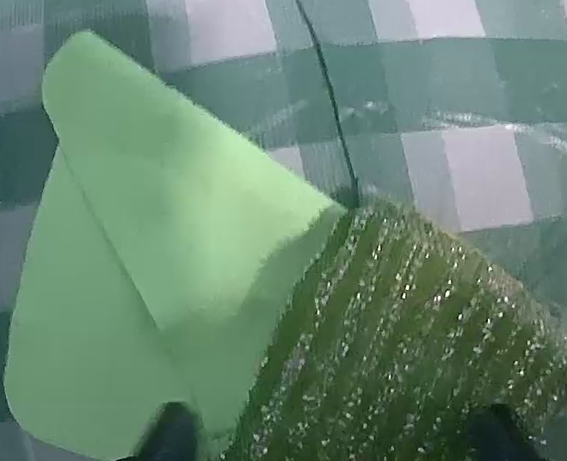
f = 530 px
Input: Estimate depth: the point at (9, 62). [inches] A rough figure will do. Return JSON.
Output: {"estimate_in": 6}
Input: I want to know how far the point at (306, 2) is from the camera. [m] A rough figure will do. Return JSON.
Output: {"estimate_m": 0.15}
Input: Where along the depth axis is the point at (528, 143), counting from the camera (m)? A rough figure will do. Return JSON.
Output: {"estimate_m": 0.14}
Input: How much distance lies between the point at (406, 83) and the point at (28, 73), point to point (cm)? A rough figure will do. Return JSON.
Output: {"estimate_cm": 11}
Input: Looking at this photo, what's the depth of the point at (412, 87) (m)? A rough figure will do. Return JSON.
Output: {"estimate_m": 0.14}
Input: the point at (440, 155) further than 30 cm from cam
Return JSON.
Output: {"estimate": false}
